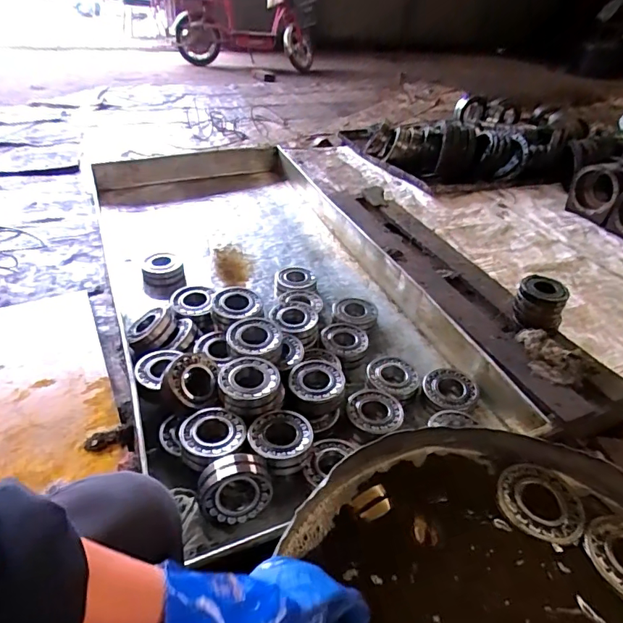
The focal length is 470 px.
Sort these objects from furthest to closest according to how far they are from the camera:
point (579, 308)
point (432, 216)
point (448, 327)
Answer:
1. point (432, 216)
2. point (579, 308)
3. point (448, 327)

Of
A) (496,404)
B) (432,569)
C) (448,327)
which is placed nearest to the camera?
(432,569)

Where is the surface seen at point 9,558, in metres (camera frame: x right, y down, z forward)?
(-0.171, 0.140, 0.264)

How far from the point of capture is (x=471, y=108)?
203.1 centimetres

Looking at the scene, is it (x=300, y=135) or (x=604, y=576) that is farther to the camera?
(x=300, y=135)

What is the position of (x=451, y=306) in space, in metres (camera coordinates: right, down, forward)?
(0.344, -0.013, 1.142)

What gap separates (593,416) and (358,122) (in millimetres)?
1691

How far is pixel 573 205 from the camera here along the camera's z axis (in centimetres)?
168.7

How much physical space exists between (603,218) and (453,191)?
52.0cm

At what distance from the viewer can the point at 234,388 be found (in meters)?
0.777

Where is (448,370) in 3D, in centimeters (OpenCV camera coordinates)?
(27.3, 11.7, 92.7)

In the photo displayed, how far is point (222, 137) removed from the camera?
6.765ft

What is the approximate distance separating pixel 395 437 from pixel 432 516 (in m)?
0.101

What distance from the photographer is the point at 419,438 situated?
612mm

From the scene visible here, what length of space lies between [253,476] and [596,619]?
0.433 metres

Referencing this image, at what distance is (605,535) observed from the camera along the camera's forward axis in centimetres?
56.6

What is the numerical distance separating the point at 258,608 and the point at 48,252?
1.358 m

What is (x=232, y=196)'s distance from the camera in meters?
1.449

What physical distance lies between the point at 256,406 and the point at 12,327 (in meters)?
0.789

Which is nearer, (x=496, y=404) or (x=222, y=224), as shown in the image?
(x=496, y=404)

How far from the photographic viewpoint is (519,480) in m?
0.609

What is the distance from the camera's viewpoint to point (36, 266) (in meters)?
1.341

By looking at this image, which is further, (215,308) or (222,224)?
(222,224)
